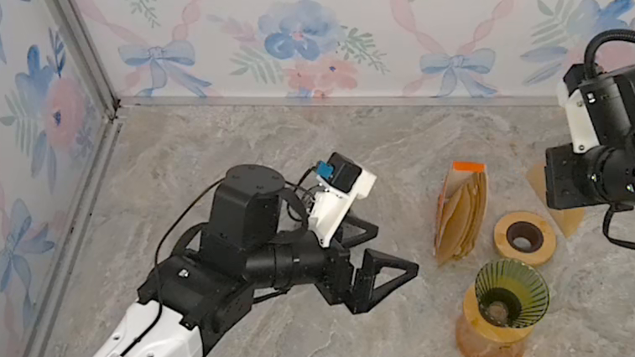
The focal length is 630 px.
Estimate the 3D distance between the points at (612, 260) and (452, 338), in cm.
30.7
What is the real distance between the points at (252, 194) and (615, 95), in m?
0.33
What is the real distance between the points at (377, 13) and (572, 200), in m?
0.61
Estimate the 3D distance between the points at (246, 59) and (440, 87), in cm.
39.2
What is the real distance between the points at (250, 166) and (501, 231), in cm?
53.5
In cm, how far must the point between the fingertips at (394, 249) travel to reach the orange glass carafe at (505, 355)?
31.5
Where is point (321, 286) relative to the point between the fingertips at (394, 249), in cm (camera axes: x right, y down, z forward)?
-8.0, 3.2, -5.8
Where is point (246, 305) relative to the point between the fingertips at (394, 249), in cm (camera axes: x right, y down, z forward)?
-14.4, 3.4, -14.1
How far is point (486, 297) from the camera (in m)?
0.87
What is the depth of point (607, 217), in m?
0.63
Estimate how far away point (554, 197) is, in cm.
64.6
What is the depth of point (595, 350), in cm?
92.2
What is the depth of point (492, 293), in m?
0.87
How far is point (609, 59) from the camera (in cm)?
121.4
